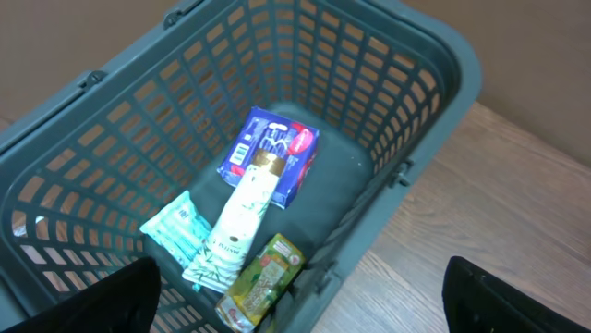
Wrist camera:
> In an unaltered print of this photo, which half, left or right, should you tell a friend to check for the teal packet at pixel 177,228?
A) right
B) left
B
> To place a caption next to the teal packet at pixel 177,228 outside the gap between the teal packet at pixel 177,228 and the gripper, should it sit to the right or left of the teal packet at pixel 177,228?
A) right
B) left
B
